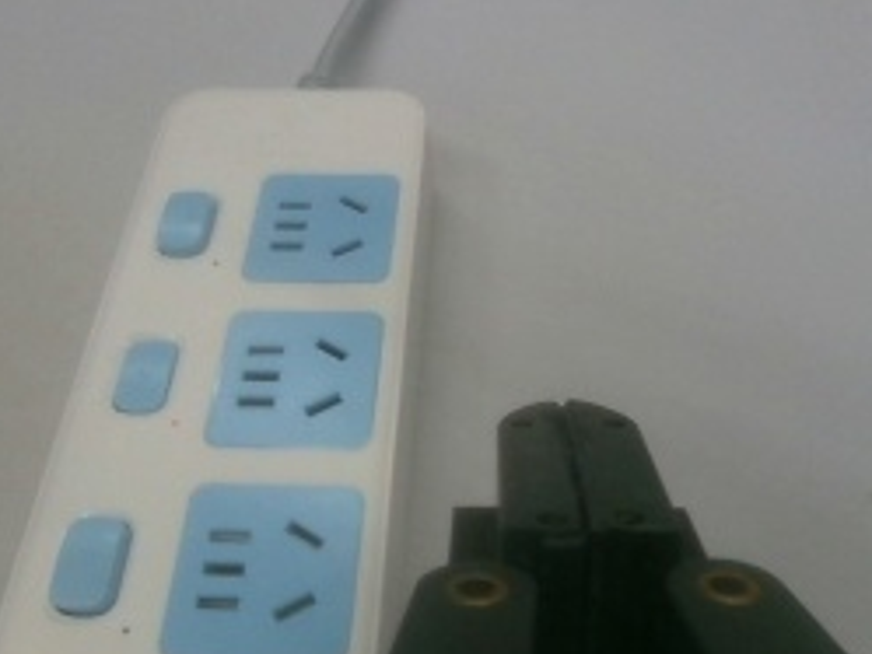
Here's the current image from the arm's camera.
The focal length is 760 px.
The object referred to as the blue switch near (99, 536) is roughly 0.018m long.
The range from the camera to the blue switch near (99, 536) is 0.143m.
